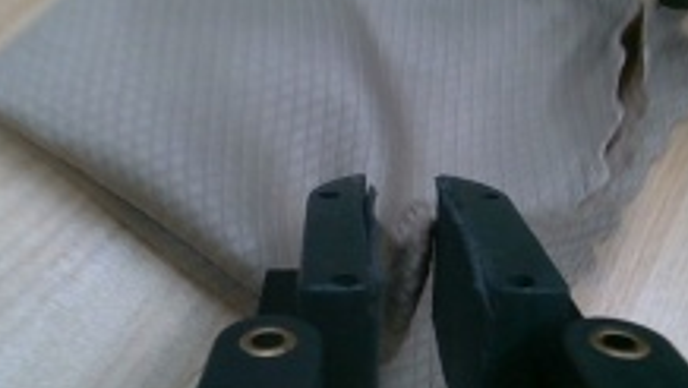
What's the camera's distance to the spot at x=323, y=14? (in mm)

about 147 mm

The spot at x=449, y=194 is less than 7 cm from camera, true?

no

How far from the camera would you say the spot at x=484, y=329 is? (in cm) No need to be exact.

about 8 cm

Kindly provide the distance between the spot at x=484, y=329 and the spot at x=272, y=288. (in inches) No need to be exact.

about 1 in

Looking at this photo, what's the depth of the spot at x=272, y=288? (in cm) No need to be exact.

about 9 cm

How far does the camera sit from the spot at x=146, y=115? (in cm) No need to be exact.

about 12 cm

